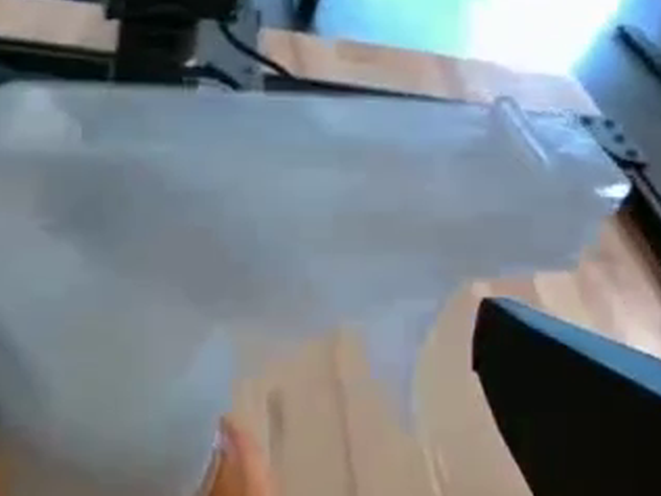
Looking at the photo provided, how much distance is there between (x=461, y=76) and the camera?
0.661 metres

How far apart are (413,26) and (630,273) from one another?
199.3 centimetres

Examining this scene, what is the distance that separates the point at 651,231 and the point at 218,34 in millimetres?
348

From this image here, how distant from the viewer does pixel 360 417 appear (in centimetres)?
36.0

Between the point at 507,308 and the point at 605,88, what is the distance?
256.0cm

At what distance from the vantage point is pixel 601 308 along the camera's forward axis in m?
0.475

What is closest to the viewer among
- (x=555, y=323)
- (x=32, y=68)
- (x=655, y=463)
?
(x=655, y=463)

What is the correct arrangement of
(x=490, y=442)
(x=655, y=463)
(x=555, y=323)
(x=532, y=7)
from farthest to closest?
1. (x=532, y=7)
2. (x=490, y=442)
3. (x=555, y=323)
4. (x=655, y=463)

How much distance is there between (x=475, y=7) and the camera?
102.31 inches

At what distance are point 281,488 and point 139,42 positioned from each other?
283mm

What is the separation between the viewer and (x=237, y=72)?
498 mm

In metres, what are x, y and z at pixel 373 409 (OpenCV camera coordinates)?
(0.020, 0.083, 0.366)

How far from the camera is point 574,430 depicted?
0.304ft

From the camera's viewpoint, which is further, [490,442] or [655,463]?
[490,442]

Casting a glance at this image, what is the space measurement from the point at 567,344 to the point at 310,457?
0.851 ft

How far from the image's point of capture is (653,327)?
18.71 inches

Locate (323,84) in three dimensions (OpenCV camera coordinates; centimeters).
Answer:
(-0.8, -13.6, 57.1)

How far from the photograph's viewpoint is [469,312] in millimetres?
439

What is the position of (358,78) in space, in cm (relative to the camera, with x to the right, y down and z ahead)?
(2.3, -15.1, 61.4)

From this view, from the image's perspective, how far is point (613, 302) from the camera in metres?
0.483

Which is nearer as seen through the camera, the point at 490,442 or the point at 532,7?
the point at 490,442

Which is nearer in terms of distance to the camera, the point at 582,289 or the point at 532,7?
the point at 582,289

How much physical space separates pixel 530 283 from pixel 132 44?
303mm
